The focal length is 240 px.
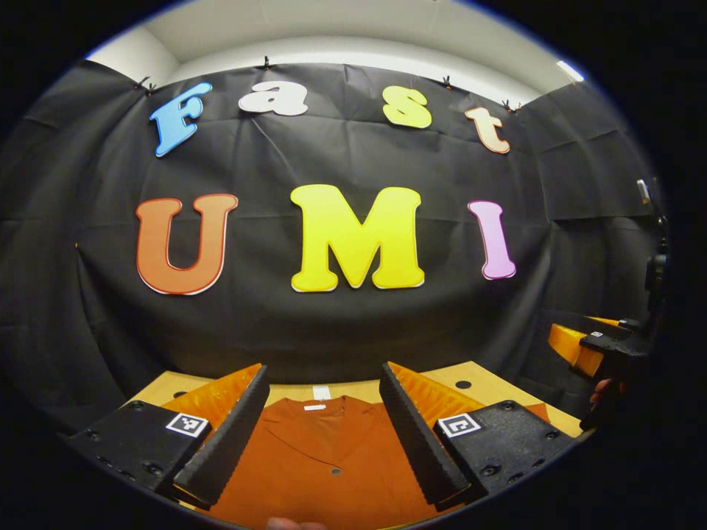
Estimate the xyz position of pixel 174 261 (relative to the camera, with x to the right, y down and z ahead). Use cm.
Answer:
(-46.0, -1.2, 48.2)

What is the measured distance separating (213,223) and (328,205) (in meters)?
0.295

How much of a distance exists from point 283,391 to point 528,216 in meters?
1.065

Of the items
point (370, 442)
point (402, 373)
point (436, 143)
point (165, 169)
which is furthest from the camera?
point (436, 143)

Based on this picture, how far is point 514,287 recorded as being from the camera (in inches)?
26.94

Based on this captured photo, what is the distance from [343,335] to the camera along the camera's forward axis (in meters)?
0.577

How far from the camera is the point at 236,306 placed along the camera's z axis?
1.694 feet

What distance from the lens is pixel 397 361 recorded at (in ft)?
2.090

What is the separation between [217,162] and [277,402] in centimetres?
75.8

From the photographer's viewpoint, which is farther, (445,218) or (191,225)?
(445,218)

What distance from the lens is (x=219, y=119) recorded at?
19.66 inches

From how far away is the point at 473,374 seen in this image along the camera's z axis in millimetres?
639

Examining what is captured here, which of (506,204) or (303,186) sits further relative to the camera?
(506,204)

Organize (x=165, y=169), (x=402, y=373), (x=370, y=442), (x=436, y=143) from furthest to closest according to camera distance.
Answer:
(x=436, y=143), (x=165, y=169), (x=370, y=442), (x=402, y=373)

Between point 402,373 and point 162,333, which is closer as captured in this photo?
point 402,373

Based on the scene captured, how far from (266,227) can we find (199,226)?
186mm

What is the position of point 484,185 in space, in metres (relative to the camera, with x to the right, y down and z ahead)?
(0.450, -0.304, 0.665)

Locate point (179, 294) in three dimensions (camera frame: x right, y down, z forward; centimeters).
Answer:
(-44.7, 8.7, 48.2)

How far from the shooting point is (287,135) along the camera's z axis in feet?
1.790

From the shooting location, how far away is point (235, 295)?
515 mm

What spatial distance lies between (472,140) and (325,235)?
71.5 cm

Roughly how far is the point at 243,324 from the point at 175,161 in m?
0.574

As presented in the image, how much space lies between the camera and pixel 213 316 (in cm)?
50.5
